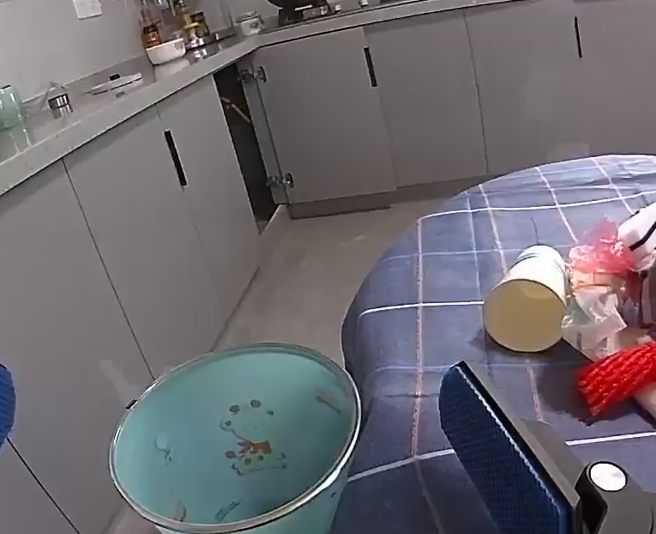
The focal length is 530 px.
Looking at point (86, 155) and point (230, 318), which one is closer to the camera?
point (86, 155)

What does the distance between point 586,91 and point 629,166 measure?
1.37 metres

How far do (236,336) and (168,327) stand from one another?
0.39 meters

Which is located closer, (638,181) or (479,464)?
(479,464)

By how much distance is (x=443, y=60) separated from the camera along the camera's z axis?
1.83 metres

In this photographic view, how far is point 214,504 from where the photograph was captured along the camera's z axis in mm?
550

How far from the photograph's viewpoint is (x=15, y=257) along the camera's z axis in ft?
2.44

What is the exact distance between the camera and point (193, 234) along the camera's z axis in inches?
53.68

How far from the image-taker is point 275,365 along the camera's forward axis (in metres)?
0.52

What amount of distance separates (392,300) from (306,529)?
9.21 inches

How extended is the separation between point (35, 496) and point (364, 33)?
69.65 inches

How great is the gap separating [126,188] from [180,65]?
0.61 metres

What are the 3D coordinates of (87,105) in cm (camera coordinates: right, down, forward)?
(-60.5, -41.1, 120.0)

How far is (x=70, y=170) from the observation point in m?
0.89

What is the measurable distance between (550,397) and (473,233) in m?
0.28

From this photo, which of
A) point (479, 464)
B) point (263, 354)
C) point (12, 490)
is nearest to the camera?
point (479, 464)

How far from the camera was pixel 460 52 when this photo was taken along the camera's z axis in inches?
70.88

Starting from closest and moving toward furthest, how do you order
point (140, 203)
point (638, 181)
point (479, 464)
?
point (479, 464) < point (638, 181) < point (140, 203)

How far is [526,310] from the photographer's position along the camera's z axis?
15.94 inches

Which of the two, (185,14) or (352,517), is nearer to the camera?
(352,517)

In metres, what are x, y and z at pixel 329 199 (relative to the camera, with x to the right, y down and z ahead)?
(0.009, -0.277, 2.189)

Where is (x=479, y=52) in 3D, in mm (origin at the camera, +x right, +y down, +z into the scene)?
(588, -763, 1789)

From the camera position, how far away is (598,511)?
70mm
